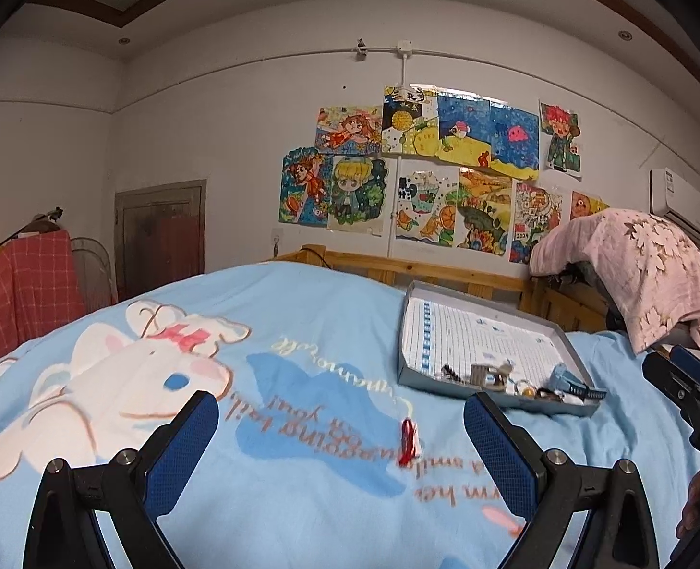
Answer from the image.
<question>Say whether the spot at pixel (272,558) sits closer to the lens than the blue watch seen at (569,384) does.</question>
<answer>Yes</answer>
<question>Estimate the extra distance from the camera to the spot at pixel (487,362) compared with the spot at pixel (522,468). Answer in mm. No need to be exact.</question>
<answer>About 357 mm</answer>
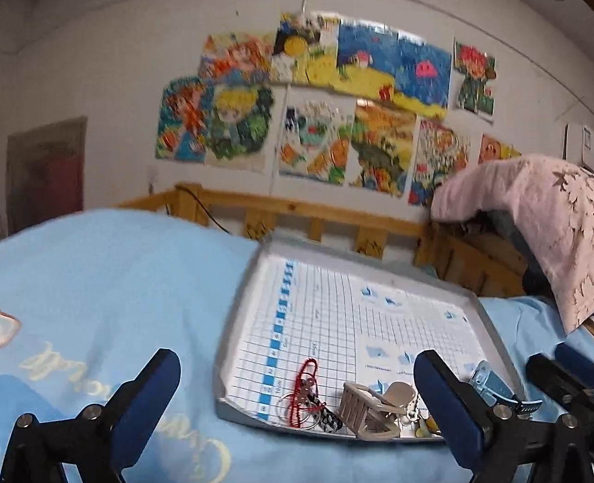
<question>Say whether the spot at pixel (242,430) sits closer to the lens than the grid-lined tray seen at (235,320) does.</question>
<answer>Yes</answer>
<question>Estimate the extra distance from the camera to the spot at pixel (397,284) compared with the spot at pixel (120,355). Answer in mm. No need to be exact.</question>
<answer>About 212 mm</answer>
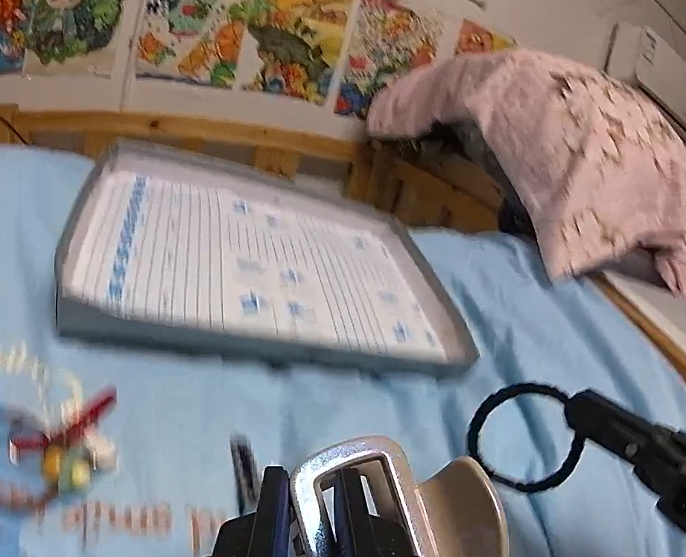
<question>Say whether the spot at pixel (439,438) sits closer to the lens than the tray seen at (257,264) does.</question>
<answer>Yes</answer>
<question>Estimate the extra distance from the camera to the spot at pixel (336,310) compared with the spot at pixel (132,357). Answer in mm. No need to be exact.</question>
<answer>About 130 mm</answer>
